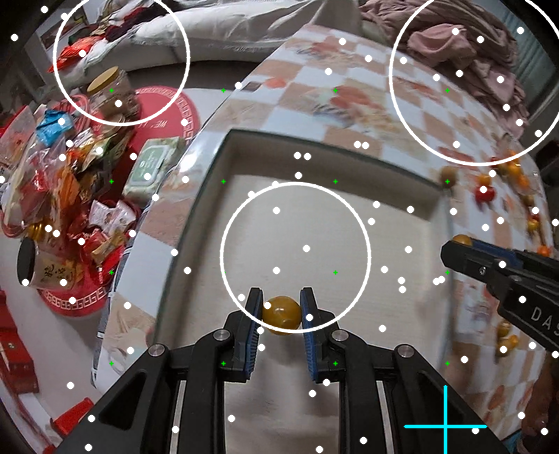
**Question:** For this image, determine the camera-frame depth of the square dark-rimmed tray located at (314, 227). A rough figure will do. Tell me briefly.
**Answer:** About 173 mm from the camera.

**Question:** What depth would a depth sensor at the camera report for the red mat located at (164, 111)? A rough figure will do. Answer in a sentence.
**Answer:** The camera is 468 mm from the red mat located at (164, 111).

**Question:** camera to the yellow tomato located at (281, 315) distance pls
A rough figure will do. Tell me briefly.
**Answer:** Depth: 111 mm.

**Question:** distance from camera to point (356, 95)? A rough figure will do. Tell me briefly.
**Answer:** Somewhere near 234 mm.

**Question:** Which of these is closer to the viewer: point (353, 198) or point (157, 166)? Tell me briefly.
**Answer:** Closer: point (353, 198)

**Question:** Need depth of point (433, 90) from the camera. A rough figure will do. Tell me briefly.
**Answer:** It's roughly 268 mm from the lens.

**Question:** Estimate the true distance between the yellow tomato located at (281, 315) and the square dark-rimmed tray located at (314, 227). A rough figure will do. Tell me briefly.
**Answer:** Around 85 mm, point to point.

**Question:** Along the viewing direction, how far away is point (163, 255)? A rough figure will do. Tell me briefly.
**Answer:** About 165 mm from the camera.

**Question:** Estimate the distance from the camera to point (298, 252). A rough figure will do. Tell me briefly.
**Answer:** 166 mm or so.

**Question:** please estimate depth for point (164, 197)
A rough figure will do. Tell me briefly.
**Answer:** Around 181 mm.

